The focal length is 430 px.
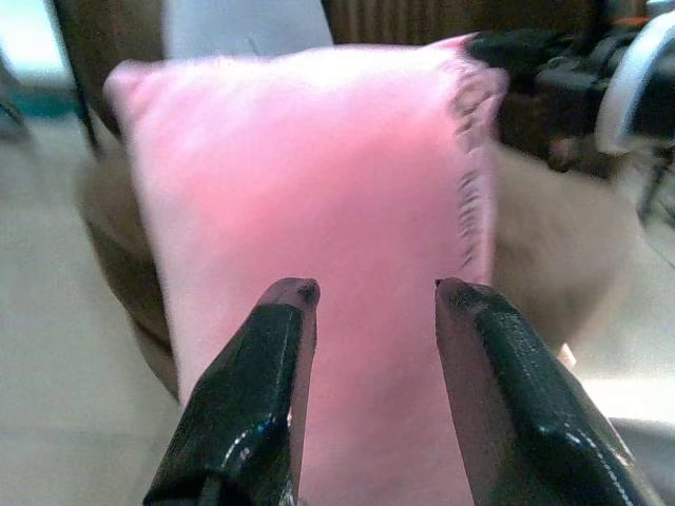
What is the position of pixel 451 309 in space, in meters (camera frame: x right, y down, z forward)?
(0.023, 0.012, 0.088)

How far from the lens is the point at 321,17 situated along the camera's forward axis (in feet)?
2.100

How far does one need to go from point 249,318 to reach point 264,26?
599 millimetres

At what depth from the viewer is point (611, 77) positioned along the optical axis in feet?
0.676

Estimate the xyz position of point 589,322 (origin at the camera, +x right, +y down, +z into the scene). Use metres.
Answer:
(0.288, 0.082, 0.496)

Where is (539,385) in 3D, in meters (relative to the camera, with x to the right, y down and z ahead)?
(0.028, 0.019, 0.060)

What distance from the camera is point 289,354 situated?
65 mm

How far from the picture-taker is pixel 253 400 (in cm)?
5.9

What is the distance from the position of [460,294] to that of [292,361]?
39mm

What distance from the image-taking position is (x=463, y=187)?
256 millimetres

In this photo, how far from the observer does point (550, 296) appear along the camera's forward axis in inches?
17.56

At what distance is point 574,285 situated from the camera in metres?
0.455

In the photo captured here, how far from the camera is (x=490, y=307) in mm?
75

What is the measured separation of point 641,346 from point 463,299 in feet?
3.259

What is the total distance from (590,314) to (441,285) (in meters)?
0.466

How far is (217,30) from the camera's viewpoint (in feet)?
1.856

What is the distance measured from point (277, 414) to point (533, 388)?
35 millimetres
